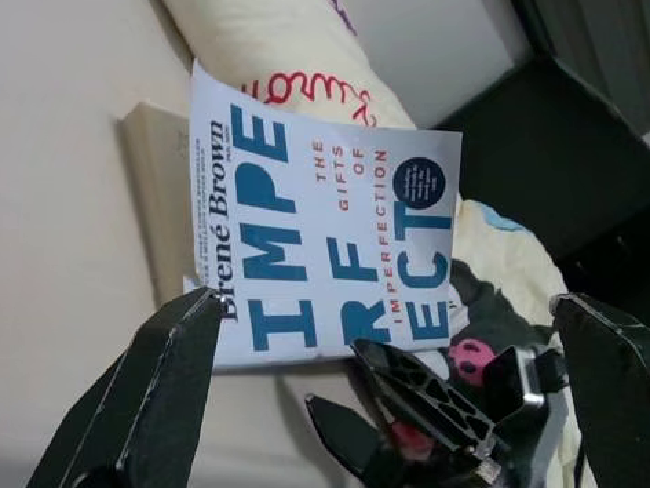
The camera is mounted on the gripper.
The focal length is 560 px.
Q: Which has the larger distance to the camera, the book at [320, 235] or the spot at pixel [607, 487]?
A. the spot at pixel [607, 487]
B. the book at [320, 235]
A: B
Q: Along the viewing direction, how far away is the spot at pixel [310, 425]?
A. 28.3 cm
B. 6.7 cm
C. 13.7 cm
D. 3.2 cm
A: A
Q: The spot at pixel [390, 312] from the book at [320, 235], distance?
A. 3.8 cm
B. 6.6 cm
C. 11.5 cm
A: B
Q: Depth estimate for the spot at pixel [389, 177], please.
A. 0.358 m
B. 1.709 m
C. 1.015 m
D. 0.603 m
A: A
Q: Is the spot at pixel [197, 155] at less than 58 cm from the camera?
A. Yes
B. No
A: A
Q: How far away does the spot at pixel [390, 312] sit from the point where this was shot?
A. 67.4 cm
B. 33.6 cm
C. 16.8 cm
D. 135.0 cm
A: B
